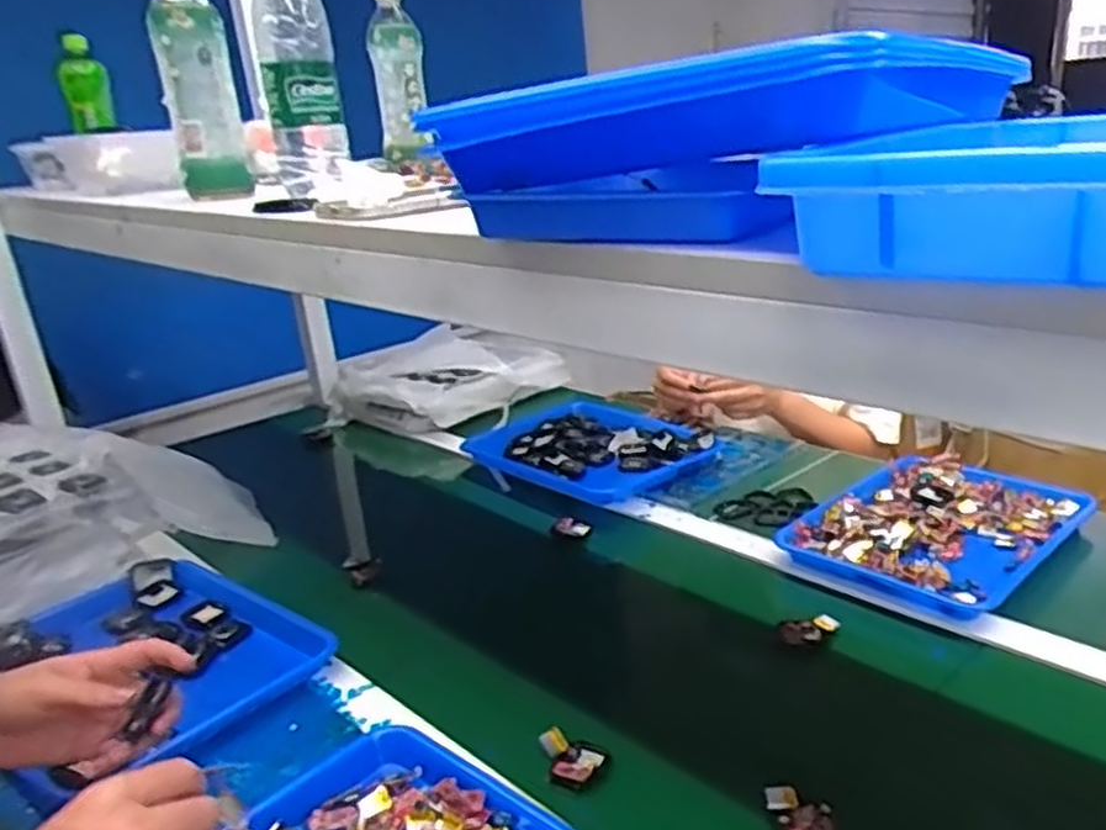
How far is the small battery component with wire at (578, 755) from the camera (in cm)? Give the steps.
Opposite edges: (538, 739), (604, 771)
Actual size: about 5.8 cm
Size in the image = sqrt((604 - 538)^2 + (771 - 739)^2) = 73 px
Focal length: about 880 px
Distance from the camera = focal length * actual size / size in the image = 880 * 5.8 / 73 = 69.9 cm
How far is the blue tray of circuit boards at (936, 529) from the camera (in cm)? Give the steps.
Opposite edges: (777, 543), (1096, 504)
Actual size: about 35.3 cm
Size in the image = sqrt((1096 - 777)^2 + (543 - 504)^2) = 321 px
Distance from the camera = focal length * actual size / size in the image = 880 * 35.3 / 321 = 96.8 cm
